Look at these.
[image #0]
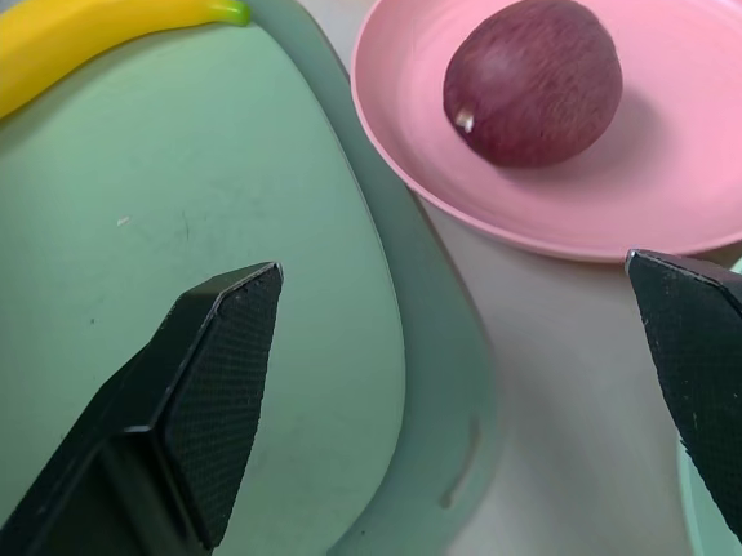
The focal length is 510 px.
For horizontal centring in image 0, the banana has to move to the right.
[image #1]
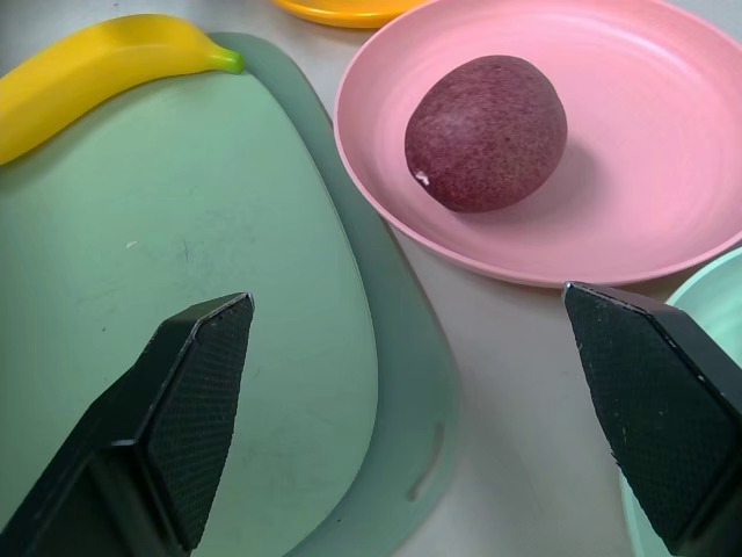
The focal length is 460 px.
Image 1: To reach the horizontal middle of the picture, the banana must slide right.
